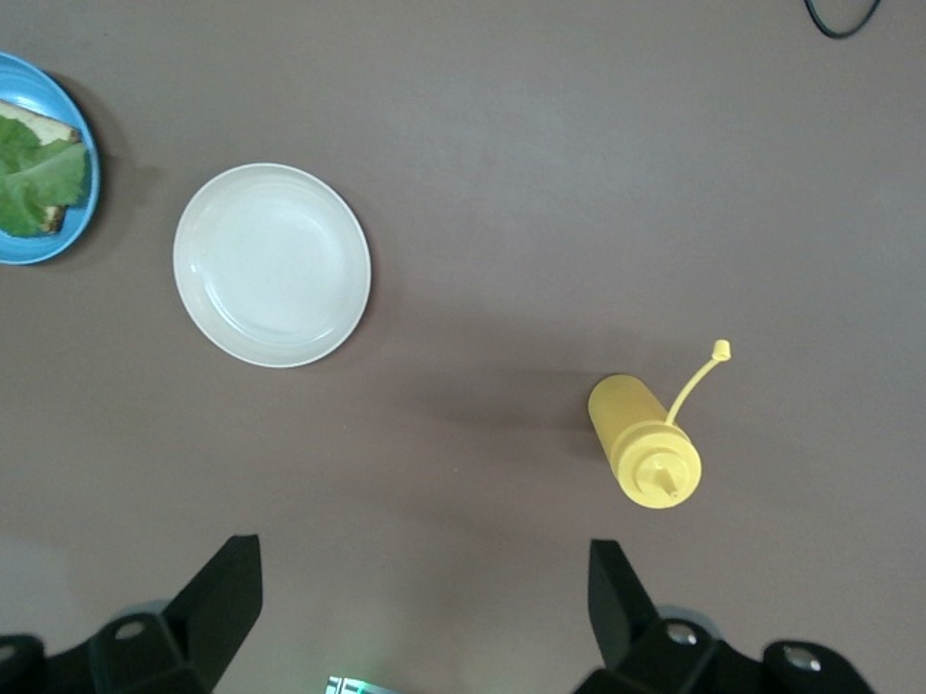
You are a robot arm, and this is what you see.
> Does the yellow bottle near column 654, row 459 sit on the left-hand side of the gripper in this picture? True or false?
false
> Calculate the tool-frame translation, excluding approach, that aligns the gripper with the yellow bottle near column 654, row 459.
right 15.1 cm and down 4.9 cm
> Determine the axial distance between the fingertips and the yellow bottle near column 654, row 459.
23.9 cm
